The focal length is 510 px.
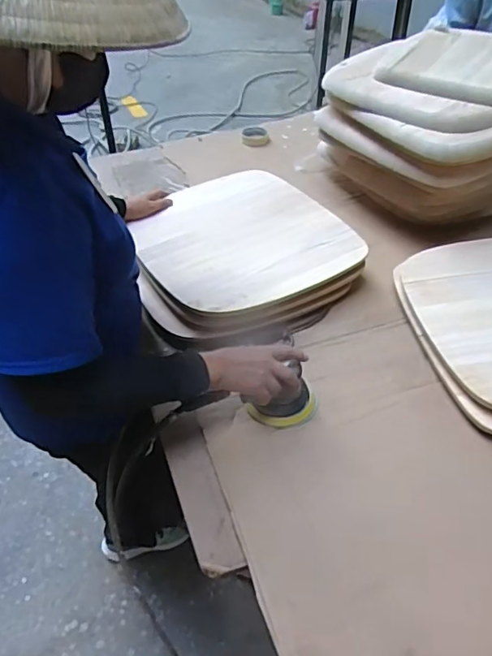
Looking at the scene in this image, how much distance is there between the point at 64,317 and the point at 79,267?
2.43 inches

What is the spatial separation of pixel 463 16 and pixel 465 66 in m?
0.489

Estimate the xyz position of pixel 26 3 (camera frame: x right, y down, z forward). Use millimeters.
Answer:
(-183, -270, 422)

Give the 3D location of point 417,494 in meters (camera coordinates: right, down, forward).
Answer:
(0.246, 0.238, 0.729)

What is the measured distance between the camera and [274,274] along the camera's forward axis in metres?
0.967

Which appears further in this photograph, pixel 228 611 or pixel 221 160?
pixel 221 160

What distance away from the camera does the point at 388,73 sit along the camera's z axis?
44.43 inches

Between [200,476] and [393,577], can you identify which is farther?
[200,476]

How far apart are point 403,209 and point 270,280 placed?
417 millimetres

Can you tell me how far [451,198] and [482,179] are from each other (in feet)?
0.228

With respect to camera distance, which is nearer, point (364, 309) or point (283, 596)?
point (283, 596)

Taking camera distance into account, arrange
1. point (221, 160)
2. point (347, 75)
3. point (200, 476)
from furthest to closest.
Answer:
point (221, 160) > point (347, 75) > point (200, 476)

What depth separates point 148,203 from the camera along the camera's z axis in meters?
1.104

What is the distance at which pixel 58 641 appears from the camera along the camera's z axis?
4.217 feet

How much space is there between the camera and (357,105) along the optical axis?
1094mm

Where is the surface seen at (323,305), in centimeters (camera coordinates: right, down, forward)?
(15.1, -4.3, 99.0)

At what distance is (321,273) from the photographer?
97.8cm

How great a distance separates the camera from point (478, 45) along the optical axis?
1.213m

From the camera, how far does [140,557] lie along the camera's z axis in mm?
1396

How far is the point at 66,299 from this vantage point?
591mm

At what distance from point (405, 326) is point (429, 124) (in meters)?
0.402

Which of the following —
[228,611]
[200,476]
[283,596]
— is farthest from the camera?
[228,611]

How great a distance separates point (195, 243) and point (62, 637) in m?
1.059
